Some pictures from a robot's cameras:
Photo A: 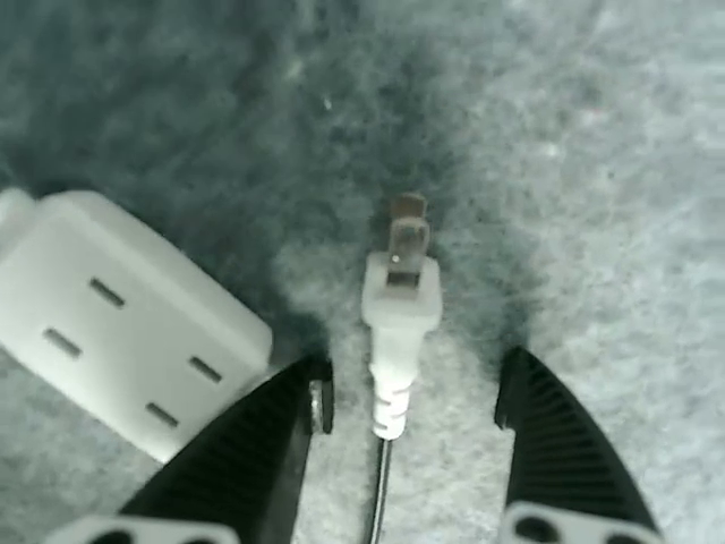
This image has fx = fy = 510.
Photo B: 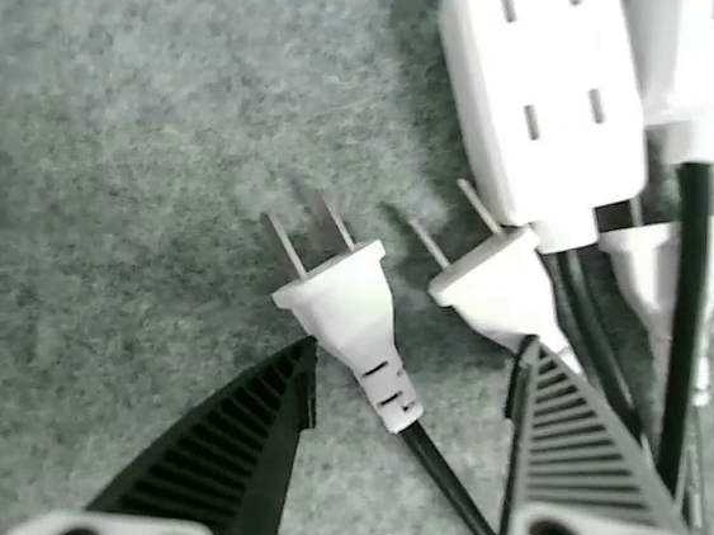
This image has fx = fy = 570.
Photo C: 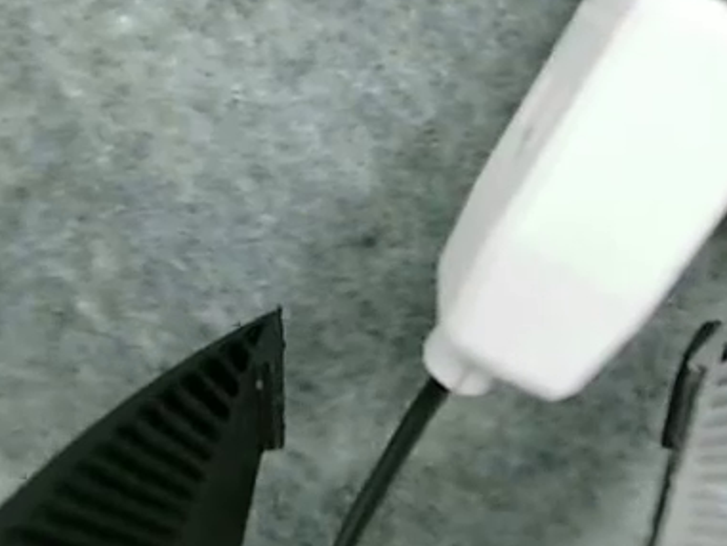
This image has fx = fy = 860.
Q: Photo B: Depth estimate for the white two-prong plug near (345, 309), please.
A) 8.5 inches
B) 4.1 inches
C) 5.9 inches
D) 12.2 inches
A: B
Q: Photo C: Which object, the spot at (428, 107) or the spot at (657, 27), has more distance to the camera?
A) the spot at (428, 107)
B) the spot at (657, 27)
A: A
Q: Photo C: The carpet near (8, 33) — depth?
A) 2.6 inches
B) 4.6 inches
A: B
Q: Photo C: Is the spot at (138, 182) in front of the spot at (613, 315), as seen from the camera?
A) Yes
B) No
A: B
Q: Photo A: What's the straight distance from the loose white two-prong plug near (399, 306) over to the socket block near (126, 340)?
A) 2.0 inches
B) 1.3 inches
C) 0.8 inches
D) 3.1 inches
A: A
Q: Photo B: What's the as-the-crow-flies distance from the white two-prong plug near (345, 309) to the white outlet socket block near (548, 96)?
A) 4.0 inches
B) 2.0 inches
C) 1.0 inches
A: B
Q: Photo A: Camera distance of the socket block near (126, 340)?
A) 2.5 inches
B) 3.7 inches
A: B
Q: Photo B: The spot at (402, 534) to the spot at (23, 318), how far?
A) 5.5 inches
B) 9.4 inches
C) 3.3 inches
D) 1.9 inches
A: C
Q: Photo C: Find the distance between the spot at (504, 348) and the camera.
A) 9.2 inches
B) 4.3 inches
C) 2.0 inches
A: B
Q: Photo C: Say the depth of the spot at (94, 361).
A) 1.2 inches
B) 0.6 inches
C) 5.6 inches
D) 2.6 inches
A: C
